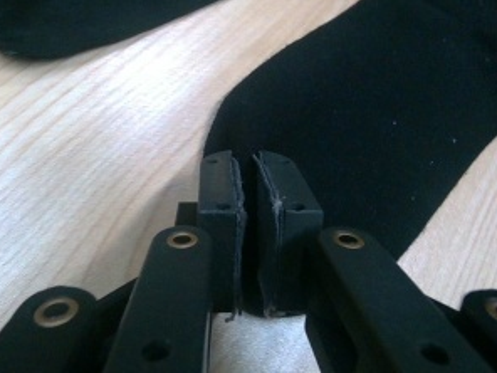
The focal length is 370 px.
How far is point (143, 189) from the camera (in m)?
0.109
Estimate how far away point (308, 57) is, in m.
0.142
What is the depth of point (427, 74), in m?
0.149
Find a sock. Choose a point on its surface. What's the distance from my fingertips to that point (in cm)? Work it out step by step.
Where the fingertips would meet: at (241, 195), depth ≈ 11.4 cm
Sock: at (383, 99), depth ≈ 14.0 cm
Forward = object depth - fingertip depth = 14.0 - 11.4 = 2.6 cm
Right of the fingertips ≈ 5.7 cm
Down from the fingertips ≈ -3.5 cm
Distance = √(forward² + right² + down²) = √(2.6² + 5.7² + (-3.5)²) = 7.2 cm
